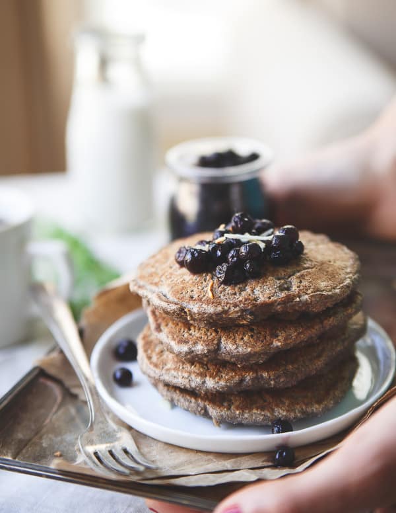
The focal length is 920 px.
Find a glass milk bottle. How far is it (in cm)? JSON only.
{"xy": [109, 132], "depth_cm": 76.9}
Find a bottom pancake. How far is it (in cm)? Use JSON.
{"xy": [268, 399], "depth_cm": 47.1}
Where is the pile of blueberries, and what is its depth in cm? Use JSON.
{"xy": [241, 252], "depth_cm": 46.9}
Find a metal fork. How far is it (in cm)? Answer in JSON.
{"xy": [100, 427], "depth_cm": 47.7}
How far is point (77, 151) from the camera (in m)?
0.786
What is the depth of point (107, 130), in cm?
76.9
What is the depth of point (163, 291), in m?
0.477
